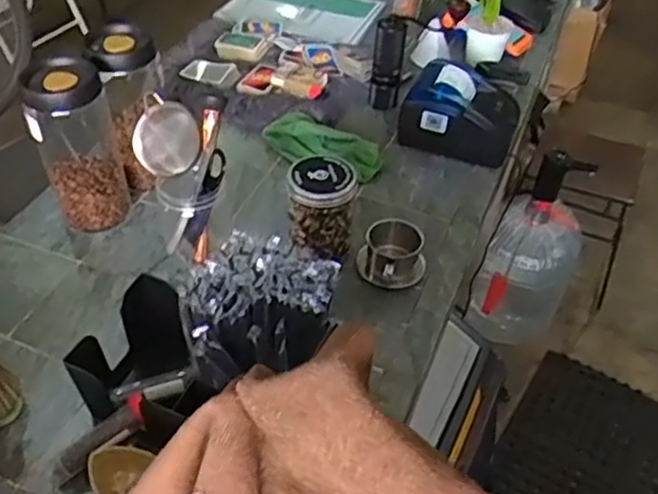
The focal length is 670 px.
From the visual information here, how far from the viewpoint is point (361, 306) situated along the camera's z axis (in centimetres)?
87.3

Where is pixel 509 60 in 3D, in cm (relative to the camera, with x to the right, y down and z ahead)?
(36.4, -37.8, 139.9)

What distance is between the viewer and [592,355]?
214.3 centimetres

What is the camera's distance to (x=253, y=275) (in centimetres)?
61.4

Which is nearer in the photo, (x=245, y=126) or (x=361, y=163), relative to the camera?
(x=361, y=163)

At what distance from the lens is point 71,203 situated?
94.4cm

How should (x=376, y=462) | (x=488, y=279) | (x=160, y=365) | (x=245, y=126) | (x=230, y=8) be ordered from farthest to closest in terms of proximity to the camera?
(x=488, y=279)
(x=230, y=8)
(x=245, y=126)
(x=160, y=365)
(x=376, y=462)

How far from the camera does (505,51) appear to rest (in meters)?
1.40

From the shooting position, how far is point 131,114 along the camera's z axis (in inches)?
41.22

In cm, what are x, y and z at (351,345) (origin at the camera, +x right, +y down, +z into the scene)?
(1.2, 5.6, 38.4)

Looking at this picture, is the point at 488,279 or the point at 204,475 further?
the point at 488,279

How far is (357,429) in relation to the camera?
334 millimetres

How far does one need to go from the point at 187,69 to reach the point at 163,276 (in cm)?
51.1

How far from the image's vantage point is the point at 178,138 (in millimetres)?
859

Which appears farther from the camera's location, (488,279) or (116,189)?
(488,279)

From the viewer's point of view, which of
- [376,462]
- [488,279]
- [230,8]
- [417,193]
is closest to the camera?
[376,462]

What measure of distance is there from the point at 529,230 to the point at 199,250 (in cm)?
118.8

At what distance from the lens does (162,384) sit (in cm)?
74.0

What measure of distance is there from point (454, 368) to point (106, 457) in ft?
2.35

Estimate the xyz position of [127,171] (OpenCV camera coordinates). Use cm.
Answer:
(-31.1, -11.6, 102.1)

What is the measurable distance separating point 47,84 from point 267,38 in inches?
23.38

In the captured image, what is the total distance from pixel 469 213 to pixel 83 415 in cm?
63.4

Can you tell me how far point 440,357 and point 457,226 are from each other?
0.979 ft
